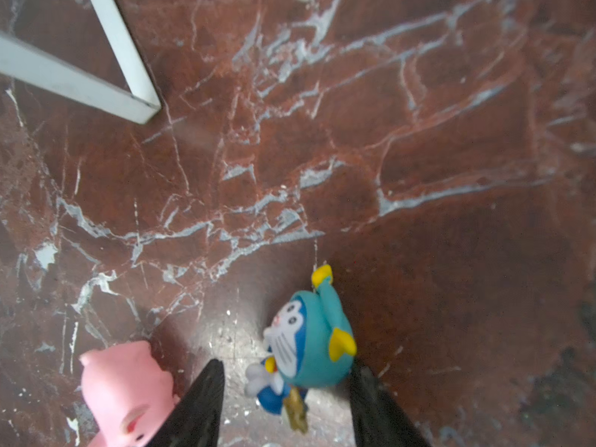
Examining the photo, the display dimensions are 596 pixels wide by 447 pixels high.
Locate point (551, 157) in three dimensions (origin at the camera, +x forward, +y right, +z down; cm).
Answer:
(8.1, 7.5, -1.9)

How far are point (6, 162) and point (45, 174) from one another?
4.2cm

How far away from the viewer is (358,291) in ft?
0.32

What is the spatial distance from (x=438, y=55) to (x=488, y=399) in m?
0.11

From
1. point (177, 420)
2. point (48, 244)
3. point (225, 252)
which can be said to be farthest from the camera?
point (48, 244)

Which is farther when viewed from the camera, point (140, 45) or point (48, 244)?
point (48, 244)

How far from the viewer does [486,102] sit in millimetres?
85

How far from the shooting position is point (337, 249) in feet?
0.33

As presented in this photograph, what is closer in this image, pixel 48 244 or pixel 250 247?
pixel 250 247

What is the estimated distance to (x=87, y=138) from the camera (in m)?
0.14

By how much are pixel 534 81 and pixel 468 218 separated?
0.04 meters

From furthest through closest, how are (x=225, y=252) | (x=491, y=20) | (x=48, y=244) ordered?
(x=48, y=244) → (x=225, y=252) → (x=491, y=20)

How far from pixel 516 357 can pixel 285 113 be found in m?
0.11

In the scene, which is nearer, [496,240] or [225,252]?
[496,240]

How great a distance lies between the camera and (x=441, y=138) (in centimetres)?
8.8

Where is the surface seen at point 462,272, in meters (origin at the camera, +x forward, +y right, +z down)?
(0.088, 0.055, 0.015)

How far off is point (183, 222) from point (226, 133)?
4.4 centimetres

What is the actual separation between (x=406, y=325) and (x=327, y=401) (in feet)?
0.14

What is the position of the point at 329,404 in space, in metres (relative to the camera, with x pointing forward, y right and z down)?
(0.103, 0.012, 0.068)

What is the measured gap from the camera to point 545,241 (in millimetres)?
82

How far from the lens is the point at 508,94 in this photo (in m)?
0.08

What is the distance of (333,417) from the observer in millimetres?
103

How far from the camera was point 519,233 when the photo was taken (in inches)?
3.30
